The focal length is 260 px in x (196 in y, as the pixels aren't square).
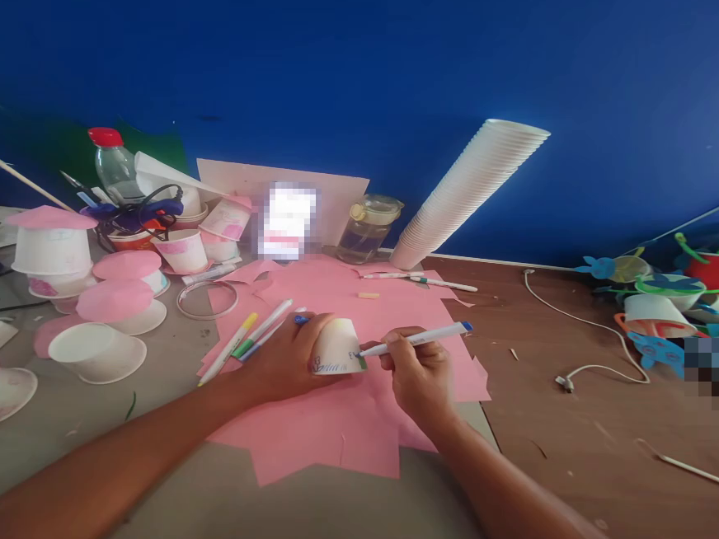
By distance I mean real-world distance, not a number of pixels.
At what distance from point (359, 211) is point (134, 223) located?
0.308 metres

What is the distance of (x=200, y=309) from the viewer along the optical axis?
1.100 feet

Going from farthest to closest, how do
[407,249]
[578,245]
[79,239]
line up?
1. [578,245]
2. [407,249]
3. [79,239]

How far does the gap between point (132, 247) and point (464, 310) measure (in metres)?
0.530

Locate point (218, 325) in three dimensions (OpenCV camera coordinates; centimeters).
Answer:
(-19.1, 10.2, 32.8)

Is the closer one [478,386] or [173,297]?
[173,297]

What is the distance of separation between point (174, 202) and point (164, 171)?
69 mm

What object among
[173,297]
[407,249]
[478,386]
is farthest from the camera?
[407,249]

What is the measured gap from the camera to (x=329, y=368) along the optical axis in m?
0.276

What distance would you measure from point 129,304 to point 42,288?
0.365 feet

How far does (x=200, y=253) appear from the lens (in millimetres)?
357

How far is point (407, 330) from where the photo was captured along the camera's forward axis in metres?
0.288

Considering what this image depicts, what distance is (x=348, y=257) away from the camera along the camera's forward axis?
1.632 ft

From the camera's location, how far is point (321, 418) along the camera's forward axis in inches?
11.22

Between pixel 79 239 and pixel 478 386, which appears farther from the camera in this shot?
pixel 478 386

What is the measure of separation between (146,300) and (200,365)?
0.121 m

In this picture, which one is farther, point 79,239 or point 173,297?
point 173,297

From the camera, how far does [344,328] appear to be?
0.309 m

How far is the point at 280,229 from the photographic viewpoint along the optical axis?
44.4cm

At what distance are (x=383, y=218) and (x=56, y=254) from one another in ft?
1.331

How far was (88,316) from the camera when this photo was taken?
229 mm

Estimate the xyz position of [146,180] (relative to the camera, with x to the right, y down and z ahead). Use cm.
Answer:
(-28.6, -16.2, 30.2)

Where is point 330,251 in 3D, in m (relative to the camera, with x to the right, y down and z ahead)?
(-0.058, -0.047, 0.512)
